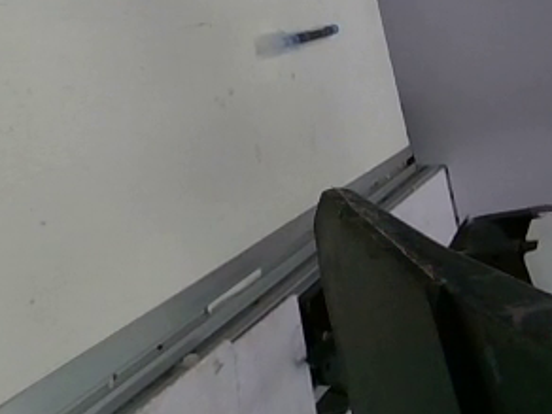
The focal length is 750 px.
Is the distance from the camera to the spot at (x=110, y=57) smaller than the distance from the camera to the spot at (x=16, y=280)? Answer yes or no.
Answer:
no
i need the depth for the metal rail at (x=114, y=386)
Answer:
The estimated depth of the metal rail at (x=114, y=386) from the camera is 40.2cm.
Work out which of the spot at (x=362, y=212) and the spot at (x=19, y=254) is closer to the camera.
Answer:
Checking the spot at (x=362, y=212) against the spot at (x=19, y=254), the one with less depth is the spot at (x=362, y=212).
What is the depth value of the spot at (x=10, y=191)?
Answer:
The distance between the lens and the spot at (x=10, y=191) is 33.9cm.
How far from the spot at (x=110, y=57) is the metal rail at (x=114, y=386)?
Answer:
As the crow flies, the metal rail at (x=114, y=386) to the spot at (x=110, y=57) is 18.1cm.
